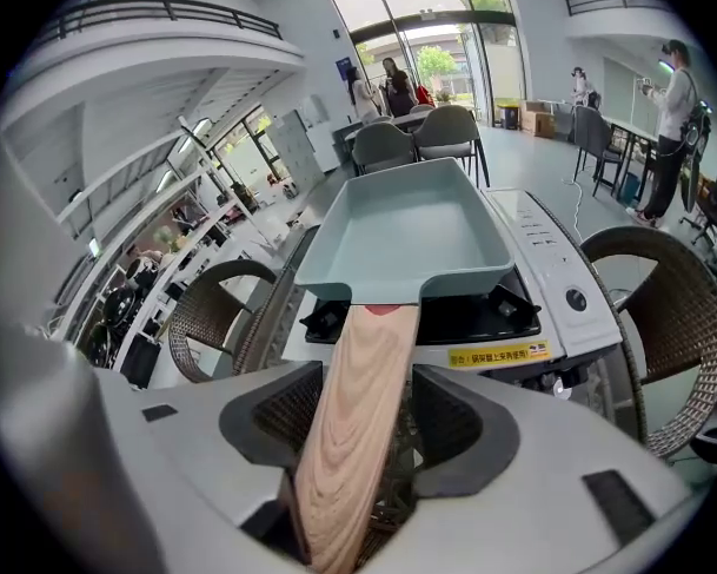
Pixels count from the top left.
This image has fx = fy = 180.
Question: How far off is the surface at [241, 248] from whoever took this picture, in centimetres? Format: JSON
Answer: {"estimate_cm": 153.3}

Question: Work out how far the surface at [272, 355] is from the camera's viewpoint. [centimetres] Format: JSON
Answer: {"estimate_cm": 29.4}

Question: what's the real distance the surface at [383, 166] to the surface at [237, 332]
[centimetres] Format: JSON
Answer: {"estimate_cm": 149.2}

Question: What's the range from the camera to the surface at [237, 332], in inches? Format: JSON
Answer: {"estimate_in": 30.4}

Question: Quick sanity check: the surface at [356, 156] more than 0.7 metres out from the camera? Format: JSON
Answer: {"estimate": true}

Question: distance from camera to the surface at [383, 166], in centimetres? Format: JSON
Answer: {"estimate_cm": 124.0}

